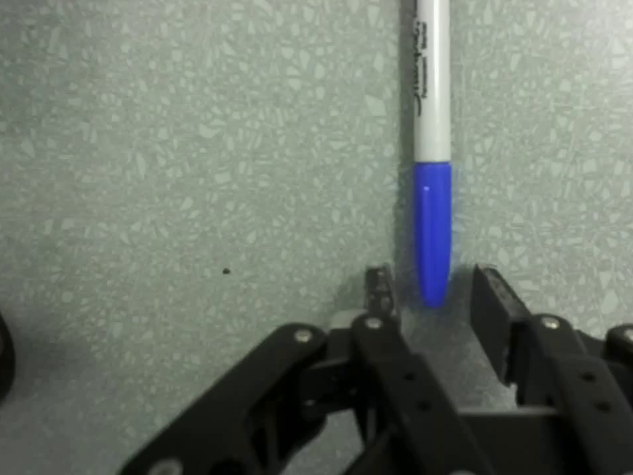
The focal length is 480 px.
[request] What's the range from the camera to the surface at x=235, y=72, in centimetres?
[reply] roughly 18.0 cm
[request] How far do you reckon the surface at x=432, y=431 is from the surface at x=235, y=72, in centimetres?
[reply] roughly 14.5 cm
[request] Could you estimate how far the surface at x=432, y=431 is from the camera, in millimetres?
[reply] roughly 80 mm
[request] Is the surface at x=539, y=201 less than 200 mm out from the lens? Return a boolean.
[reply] true
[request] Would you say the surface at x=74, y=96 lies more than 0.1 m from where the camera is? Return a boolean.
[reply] true
